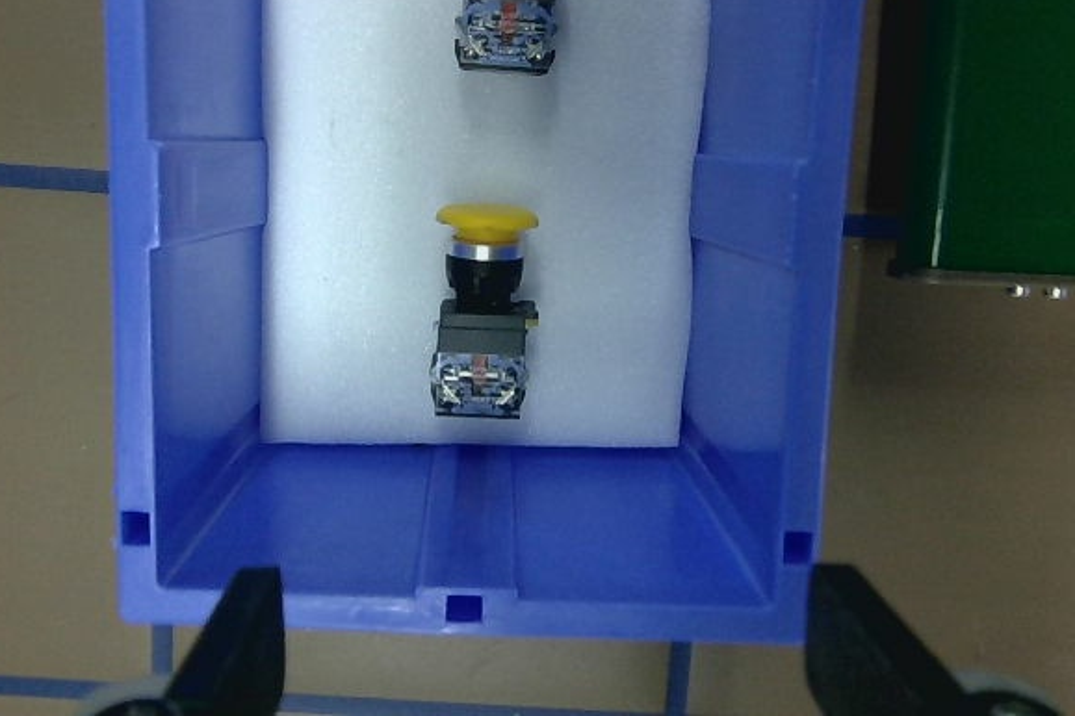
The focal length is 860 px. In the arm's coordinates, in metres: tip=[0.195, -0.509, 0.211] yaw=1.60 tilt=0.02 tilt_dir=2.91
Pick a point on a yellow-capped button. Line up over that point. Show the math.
Yellow-capped button: pixel (483, 223)
Where the gripper would land: (520, 386)
Error right in the image ≈ -0.012 m
Error up in the image ≈ 0.061 m
Image right, in the arm's axes = (cos(yaw), sin(yaw)) = (cos(1.60), sin(1.60)) = (-0.029, 1.000)
Image up, in the arm's axes = (-sin(yaw), cos(yaw)) = (-1.000, -0.029)
Move = error right * image right + error up * image up = -0.012 * (-0.029, 1.000) + 0.061 * (-1.000, -0.029) = (-0.061, -0.014) m
Target = tip + move = (0.195, -0.509) + (-0.061, -0.014) = (0.134, -0.523) m
Length of the move = sqrt((-0.061)^2 + (-0.014)^2) = 0.063 m
Lined up before the move (within 0.02 m)? 0.063 >= 0.02, so no
